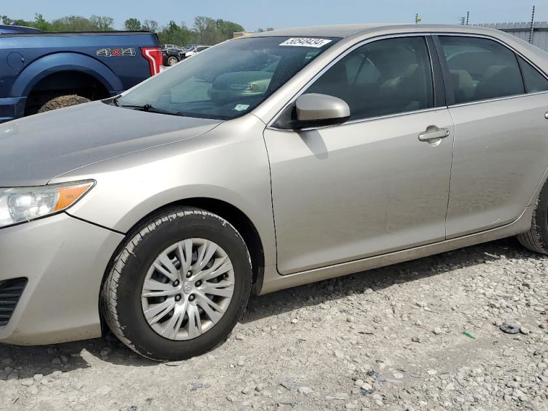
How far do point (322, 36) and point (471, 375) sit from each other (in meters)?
2.13

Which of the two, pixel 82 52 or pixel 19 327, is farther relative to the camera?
pixel 82 52

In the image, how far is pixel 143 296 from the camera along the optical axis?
3092 millimetres

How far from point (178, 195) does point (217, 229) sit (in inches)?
10.4

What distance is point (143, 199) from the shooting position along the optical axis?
301 cm

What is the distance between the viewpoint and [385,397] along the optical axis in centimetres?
302

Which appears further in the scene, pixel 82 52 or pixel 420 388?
pixel 82 52

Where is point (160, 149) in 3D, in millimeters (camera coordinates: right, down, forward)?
(-552, -274, 3164)

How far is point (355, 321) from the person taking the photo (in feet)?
12.5

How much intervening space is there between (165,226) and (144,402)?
2.64 ft

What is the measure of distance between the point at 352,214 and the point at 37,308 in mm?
1740

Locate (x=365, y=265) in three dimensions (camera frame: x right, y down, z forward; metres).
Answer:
(0.54, 0.35, 3.88)

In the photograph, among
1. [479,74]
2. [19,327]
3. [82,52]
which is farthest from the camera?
[82,52]

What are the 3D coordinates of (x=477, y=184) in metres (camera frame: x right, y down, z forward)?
(1.30, -0.14, 4.20)

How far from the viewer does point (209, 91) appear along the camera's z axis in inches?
156

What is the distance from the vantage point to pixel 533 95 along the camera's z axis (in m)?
4.56

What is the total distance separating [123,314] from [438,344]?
1696 millimetres

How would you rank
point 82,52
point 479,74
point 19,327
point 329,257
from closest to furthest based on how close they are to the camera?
point 19,327 → point 329,257 → point 479,74 → point 82,52

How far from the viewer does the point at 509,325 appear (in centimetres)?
382

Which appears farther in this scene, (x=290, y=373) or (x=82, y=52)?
(x=82, y=52)

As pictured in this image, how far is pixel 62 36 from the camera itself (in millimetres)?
7666

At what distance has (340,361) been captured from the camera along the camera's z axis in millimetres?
3341

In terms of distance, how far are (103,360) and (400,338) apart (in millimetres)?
1597
